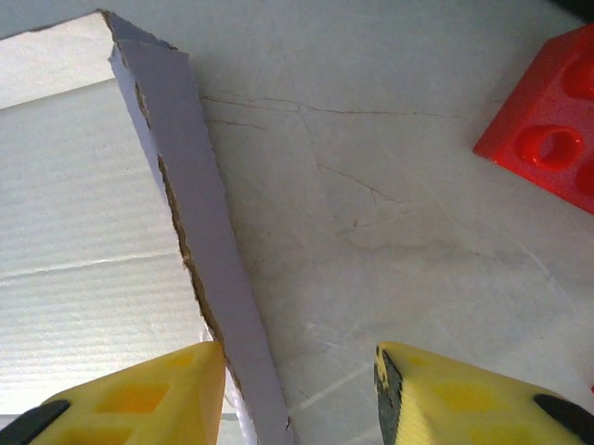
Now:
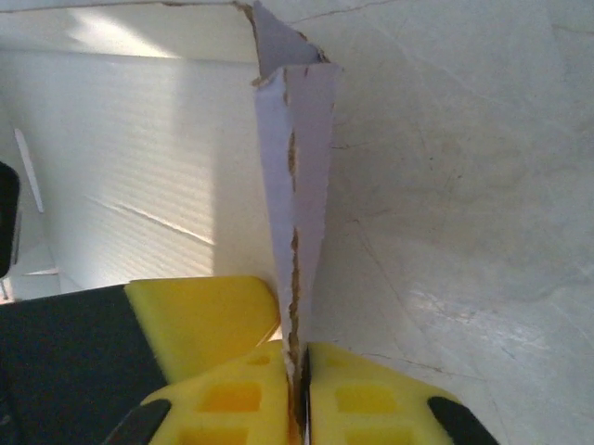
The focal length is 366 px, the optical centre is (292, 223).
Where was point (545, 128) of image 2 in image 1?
[317, 232]
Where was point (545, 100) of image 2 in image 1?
[315, 213]
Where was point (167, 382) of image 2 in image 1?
on the gripper
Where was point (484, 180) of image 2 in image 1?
[280, 264]
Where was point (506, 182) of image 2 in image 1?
[294, 267]
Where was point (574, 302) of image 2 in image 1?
[343, 354]
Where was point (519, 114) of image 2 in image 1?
[300, 220]
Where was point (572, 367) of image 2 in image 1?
[344, 400]
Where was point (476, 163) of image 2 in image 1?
[274, 251]
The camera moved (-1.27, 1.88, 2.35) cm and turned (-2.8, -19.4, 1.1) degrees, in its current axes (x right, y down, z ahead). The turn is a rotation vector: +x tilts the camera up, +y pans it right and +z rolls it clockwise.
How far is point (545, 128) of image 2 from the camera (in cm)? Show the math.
Same point in image 1: (317, 232)
Lens distortion: small
Corrected for the turn = (317, 232) rotated by (2.8, 19.4, -1.1) degrees = (450, 212)
Parallax in x = 450 - 545 = -95 px
Pixels from centre = 450 - 292 = 158 px
Depth = (focal length * move right - pixels from centre * move ahead) / parallax = (366 * (-1.27) - 158 * 2.35) / (-95) = (-464.82 - 371.3) / (-95) = -836.12 / (-95) = 8.8 cm
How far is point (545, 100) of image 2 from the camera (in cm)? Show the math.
Same point in image 1: (315, 213)
Lens distortion: small
Corrected for the turn = (315, 213) rotated by (2.8, 19.4, -1.1) degrees = (447, 192)
Parallax in x = 447 - 545 = -98 px
Pixels from centre = 447 - 292 = 155 px
Depth = (focal length * move right - pixels from centre * move ahead) / parallax = (366 * (-1.27) - 155 * 2.35) / (-98) = (-464.82 - 364.25) / (-98) = -829.07 / (-98) = 8.5 cm
